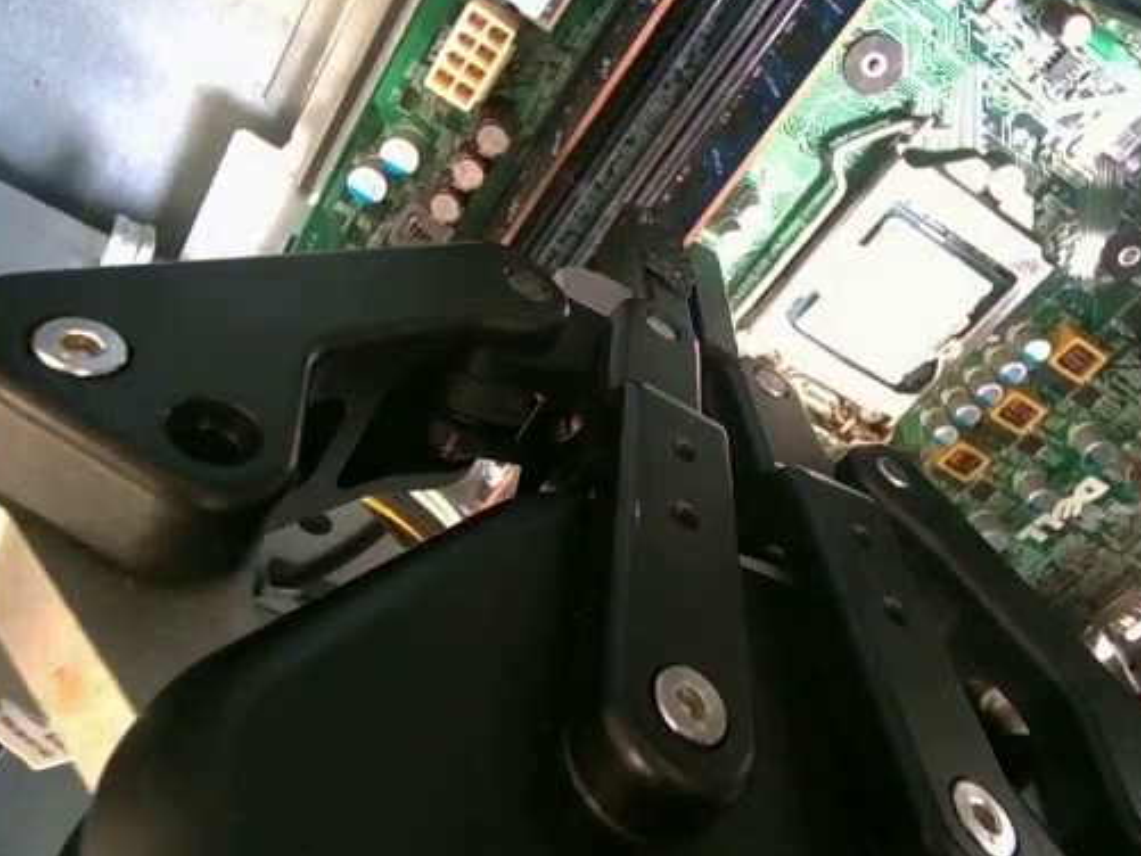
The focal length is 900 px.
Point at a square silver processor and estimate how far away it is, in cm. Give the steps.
Location: (918, 269)
Edge pixels: (813, 382), (984, 205)
Apparent size = √((984 − 813)² + (382 − 205)²) = 246 px
Actual size ≈ 5.5 cm
Distance = focal length × actual size ÷ apparent size = 900 × 5.5 ÷ 246 = 20.1 cm
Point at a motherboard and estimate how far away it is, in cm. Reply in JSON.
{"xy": [980, 53], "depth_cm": 17.7}
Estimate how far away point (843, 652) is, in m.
0.077
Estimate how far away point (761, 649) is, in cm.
8.0
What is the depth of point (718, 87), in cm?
17.5
